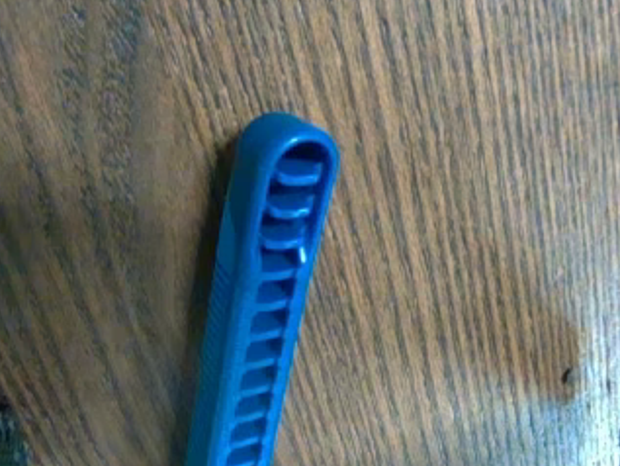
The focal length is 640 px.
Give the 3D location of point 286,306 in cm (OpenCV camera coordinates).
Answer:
(-0.3, 1.0, 8.5)

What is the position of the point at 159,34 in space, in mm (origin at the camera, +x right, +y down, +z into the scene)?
(-19, -25, 79)

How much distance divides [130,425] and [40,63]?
0.184ft

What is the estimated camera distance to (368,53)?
8.2cm

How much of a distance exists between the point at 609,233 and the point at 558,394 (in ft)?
0.094

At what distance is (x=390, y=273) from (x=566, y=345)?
0.105 feet

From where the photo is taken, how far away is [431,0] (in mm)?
80

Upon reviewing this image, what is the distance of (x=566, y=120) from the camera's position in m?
0.087

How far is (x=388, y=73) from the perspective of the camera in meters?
0.083

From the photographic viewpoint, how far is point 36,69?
0.259 feet

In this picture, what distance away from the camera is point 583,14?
0.268ft

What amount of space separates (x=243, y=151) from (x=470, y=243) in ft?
0.122

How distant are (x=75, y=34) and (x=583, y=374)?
9.2 cm

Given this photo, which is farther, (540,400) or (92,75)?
(540,400)

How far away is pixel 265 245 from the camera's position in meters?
0.078

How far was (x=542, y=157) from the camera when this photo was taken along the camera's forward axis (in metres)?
0.089

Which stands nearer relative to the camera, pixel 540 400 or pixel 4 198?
pixel 4 198

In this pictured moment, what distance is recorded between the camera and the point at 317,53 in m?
0.081

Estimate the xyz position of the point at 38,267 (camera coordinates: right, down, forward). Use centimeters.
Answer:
(-3.8, 0.5, 8.9)

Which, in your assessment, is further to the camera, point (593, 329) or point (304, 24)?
point (593, 329)

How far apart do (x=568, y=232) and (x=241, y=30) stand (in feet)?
0.181
